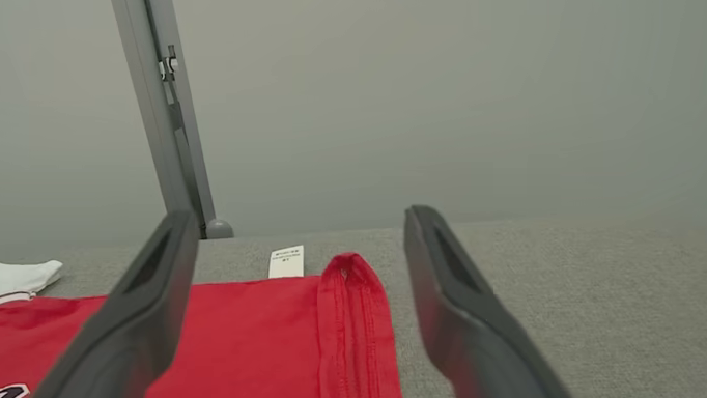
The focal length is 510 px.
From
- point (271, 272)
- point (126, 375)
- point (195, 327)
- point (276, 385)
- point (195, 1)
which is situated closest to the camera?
point (126, 375)

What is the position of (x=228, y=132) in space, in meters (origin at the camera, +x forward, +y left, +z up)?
(0.687, 0.172, 0.092)

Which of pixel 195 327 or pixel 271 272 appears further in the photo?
pixel 271 272

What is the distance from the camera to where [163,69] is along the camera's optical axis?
0.651 metres

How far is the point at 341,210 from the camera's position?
73.7 cm

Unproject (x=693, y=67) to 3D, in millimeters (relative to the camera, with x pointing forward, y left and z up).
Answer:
(637, -399, 155)

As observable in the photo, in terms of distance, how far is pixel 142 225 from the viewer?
732 mm

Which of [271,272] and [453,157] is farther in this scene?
[453,157]

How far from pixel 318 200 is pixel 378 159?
0.345ft

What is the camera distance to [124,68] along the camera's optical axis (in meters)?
0.632

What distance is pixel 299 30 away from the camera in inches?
24.58

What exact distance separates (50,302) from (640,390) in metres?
0.359

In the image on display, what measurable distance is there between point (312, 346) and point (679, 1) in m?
0.584

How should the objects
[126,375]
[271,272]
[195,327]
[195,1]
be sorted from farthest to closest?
1. [195,1]
2. [271,272]
3. [195,327]
4. [126,375]

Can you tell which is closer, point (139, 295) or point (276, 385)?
point (139, 295)

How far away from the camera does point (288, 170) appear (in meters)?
0.711

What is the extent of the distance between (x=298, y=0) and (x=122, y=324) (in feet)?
1.955

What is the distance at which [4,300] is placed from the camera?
338mm

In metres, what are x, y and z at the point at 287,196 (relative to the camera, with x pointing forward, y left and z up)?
(0.728, 0.095, 0.003)

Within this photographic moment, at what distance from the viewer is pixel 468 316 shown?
0.263 feet

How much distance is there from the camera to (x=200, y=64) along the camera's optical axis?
0.645 meters

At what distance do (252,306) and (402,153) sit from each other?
1.328 feet

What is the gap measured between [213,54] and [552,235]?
452 millimetres
